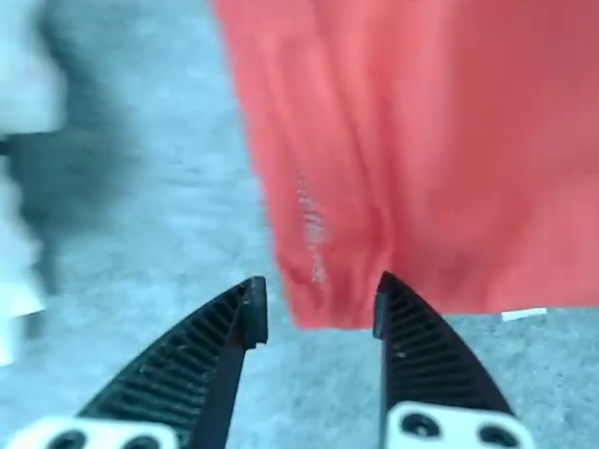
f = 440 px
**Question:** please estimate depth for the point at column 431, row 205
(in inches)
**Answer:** Around 5.4 inches.

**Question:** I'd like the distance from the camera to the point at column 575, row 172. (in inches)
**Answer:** Around 5.3 inches.

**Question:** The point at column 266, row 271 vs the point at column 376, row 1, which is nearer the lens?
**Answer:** The point at column 376, row 1.

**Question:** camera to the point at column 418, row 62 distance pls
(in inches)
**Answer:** Around 4.8 inches.

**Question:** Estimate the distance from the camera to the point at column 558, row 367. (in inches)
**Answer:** Around 6.5 inches.

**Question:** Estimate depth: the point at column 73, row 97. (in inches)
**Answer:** Around 4.9 inches.

